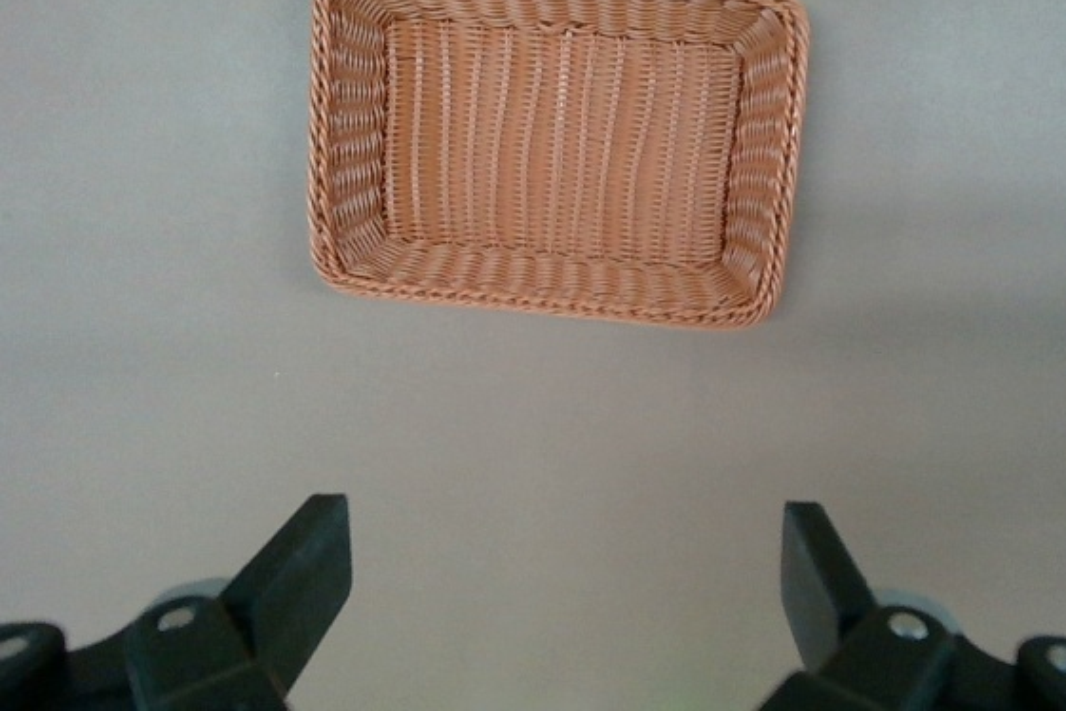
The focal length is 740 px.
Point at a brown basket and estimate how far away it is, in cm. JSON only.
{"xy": [552, 135], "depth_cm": 57.3}
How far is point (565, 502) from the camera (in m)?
0.63
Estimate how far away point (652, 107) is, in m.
0.57
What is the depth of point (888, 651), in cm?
10.0
